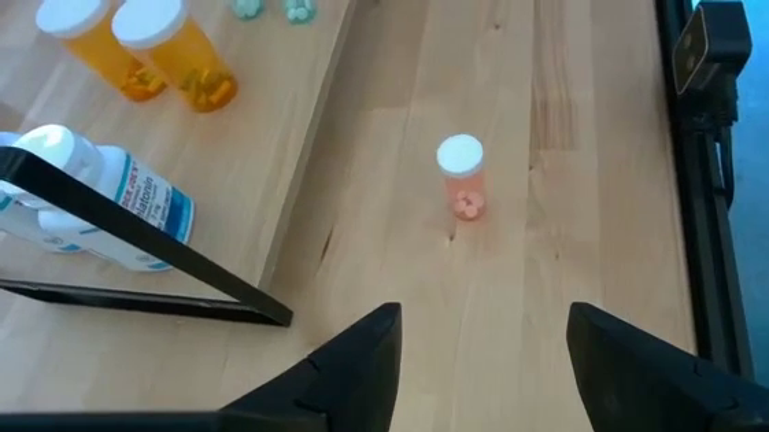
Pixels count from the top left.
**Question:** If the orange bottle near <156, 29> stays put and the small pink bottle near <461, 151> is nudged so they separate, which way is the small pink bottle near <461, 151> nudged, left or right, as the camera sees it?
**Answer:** right

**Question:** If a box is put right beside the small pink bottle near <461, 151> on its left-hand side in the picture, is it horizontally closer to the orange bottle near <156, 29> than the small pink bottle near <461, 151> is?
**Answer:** yes

